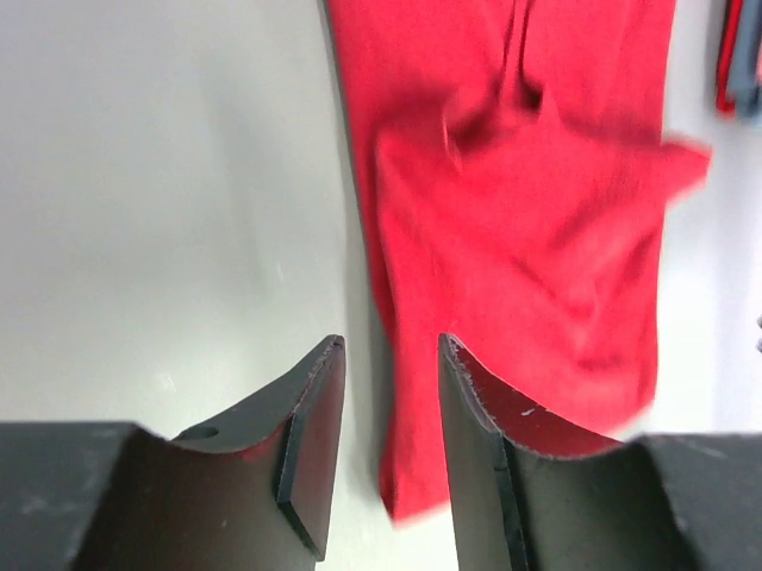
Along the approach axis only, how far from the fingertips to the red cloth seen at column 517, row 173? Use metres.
Estimated 0.11 m.
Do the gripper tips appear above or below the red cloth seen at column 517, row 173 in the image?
The gripper tips appear below the red cloth seen at column 517, row 173 in the image.
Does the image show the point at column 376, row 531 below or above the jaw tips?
The point at column 376, row 531 appears below the jaw tips in the image.
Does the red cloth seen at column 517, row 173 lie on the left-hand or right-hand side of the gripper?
Right for the red cloth seen at column 517, row 173.
